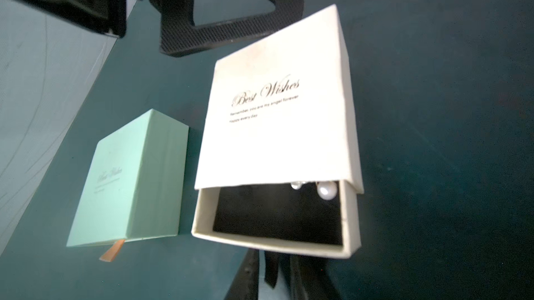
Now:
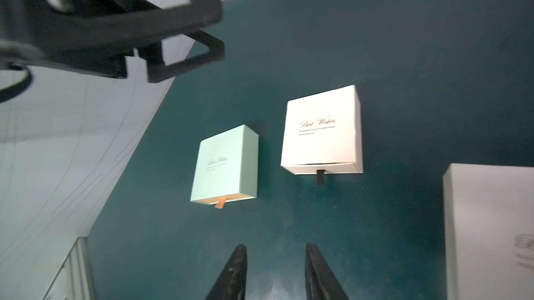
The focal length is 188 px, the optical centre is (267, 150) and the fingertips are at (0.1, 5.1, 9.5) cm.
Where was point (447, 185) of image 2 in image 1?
out of view
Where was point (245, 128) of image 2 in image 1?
[154, 115]
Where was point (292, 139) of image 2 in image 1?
[217, 132]
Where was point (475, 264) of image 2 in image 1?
out of view
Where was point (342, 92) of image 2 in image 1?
[315, 23]
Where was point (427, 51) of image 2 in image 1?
out of view
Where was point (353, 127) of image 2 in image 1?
[339, 92]
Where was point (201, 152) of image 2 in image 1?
[95, 159]
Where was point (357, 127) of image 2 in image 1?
[347, 94]
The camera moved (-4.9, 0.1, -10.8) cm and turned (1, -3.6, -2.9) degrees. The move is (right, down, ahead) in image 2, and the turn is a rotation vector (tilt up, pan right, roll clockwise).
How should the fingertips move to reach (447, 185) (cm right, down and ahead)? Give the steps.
Same point in image 1: out of view, so can't triangulate
Depth ≈ 14.8 cm
Right of the camera ≈ 14.1 cm
Down from the camera ≈ 2.6 cm
Offset = (right, down, depth) - fingertips = (14.1, 2.6, 14.8) - (0.1, 5.1, 9.5) = (14.0, -2.5, 5.3) cm
Is that point where the fingertips would close? no
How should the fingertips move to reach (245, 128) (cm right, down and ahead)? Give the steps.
Same point in image 1: (154, 115)
Lens distortion: small
Without the rotation = (154, 115) rotated by (-1, 3.6, 2.9) degrees = (172, 114)
Shift in x = 172 - 245 = -73 px
Pixels from centre = 172 - 267 = -95 px
Depth = (focal length × move right - pixels from centre × move ahead) / shift = (188 × (-4.9) - (-95) × (-10.8)) / (-73) = (-921.2 - 1026) / (-73) = -1947.2 / (-73) = 26.7 cm
Right of the camera ≈ -3.2 cm
Down from the camera ≈ -2.8 cm
Offset = (right, down, depth) - fingertips = (-3.2, -2.8, 26.7) - (0.1, 5.1, 9.5) = (-3.3, -7.9, 17.2) cm
Is that point where the fingertips would close? no
